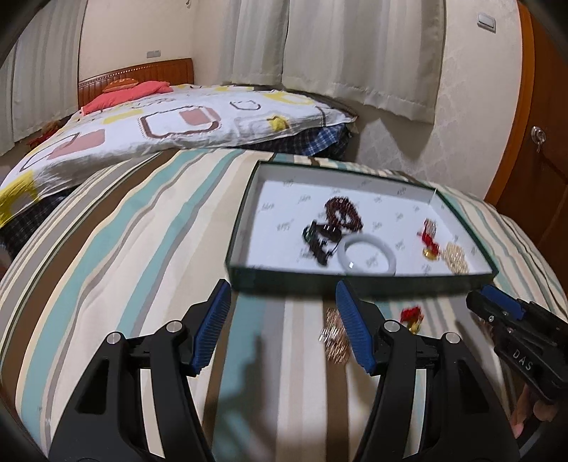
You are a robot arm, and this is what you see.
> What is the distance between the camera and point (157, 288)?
Roughly 17.1 cm.
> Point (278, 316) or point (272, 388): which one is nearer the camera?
Point (272, 388) is closer to the camera.
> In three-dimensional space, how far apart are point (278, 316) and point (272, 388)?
6.1 cm or so.
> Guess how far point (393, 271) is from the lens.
Approximately 21.3 cm.
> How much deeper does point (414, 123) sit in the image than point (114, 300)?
Depth difference is 59.4 cm.
